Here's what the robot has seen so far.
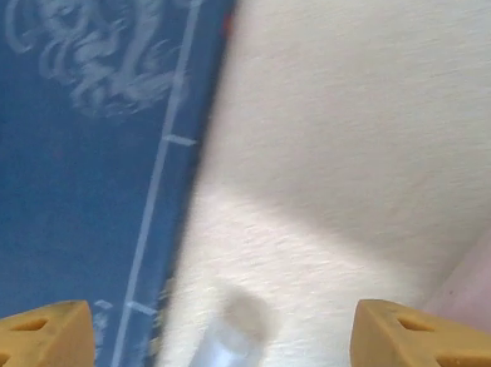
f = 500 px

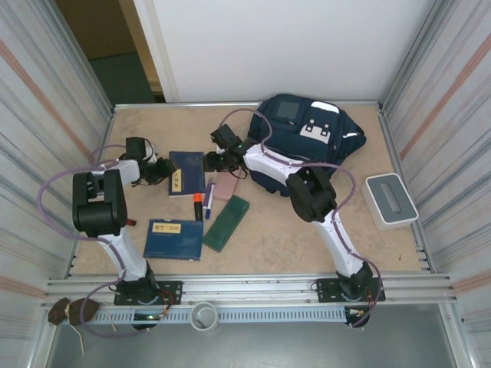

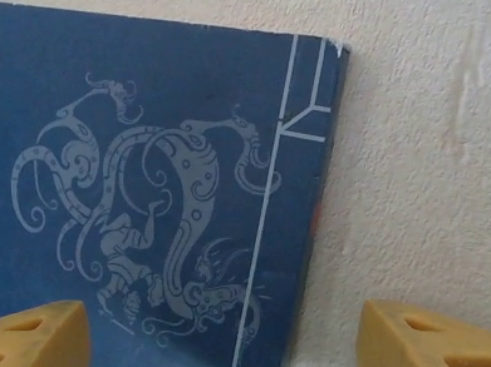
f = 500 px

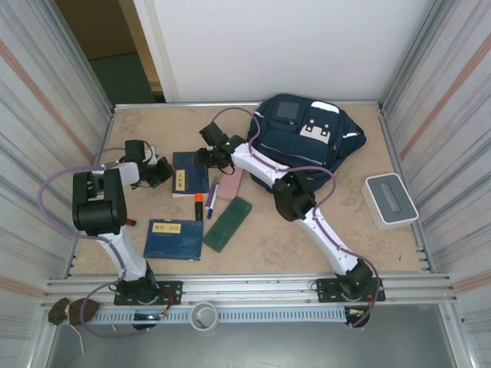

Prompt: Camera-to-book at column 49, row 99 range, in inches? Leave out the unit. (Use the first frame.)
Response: 6.0

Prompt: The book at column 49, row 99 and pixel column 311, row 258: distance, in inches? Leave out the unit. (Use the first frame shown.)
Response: 3.7

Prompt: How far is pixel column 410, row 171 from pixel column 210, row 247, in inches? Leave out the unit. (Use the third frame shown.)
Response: 1.6

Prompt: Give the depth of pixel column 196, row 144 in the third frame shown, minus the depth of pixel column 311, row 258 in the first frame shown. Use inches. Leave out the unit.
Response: -1.1

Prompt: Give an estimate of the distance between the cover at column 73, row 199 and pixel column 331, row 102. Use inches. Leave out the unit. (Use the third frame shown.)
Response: 2.4

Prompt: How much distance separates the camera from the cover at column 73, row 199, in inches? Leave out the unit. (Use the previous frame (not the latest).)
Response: 4.4

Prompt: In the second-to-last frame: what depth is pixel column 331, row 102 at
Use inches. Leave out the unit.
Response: 3.6

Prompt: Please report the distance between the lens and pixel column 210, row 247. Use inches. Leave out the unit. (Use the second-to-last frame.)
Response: 4.0

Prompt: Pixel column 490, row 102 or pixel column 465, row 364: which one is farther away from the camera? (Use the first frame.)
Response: pixel column 490, row 102

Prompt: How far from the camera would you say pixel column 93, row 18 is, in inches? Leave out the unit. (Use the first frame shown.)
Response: 5.6

